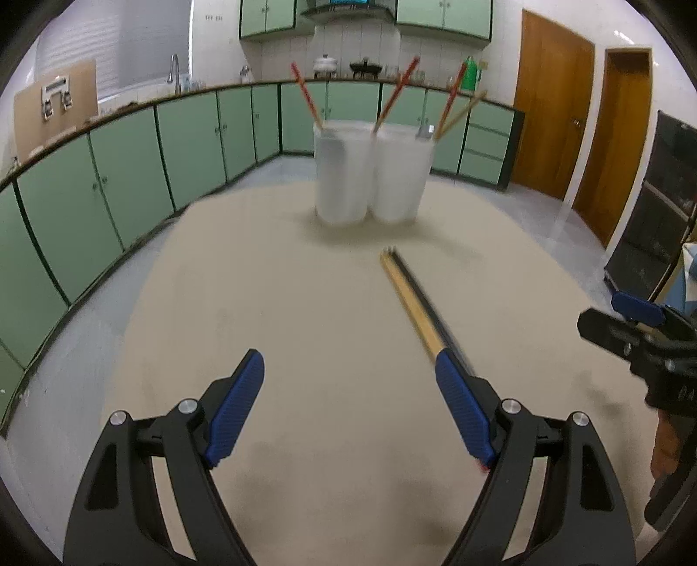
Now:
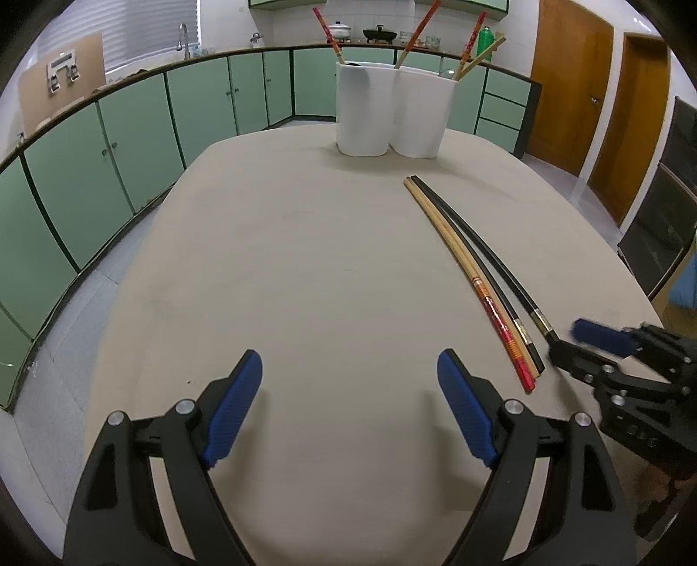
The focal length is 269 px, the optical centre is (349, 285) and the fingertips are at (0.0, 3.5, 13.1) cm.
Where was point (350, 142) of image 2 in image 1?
[328, 211]
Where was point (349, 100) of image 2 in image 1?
[327, 171]
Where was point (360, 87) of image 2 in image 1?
[337, 159]
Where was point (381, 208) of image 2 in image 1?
[357, 291]
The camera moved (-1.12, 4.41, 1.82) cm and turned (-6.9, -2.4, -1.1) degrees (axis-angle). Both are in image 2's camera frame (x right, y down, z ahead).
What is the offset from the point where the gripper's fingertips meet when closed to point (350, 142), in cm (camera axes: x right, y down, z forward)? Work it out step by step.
In image 1: (328, 211)
Lens distortion: too large to triangulate
Depth ≈ 29.1 cm
Right of the camera ≈ 0.1 cm
Down from the camera ≈ -17.3 cm
Offset = (right, down, depth) - fingertips = (0.1, -17.3, 29.1) - (0.0, 3.5, 13.1) = (0.1, -20.8, 16.0) cm
If I closed now, would that point be between the fingertips? no
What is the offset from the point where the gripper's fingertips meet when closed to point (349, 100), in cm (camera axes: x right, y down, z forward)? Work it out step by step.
In image 1: (327, 171)
Lens distortion: too large to triangulate
Depth ≈ 24.6 cm
Right of the camera ≈ 0.0 cm
Down from the camera ≈ -20.4 cm
Offset = (right, down, depth) - fingertips = (0.0, -20.4, 24.6) - (0.0, 3.5, 13.1) = (0.0, -23.9, 11.5) cm
If I closed now, would that point be between the fingertips? no
